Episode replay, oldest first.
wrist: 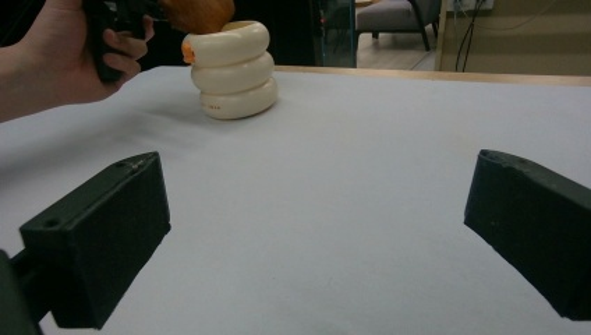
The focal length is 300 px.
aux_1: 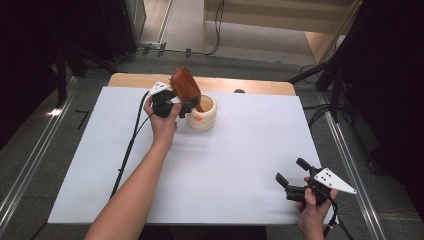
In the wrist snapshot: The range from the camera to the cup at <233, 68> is 34.0 centimeters.
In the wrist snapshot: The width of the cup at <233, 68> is 9.8 centimeters.
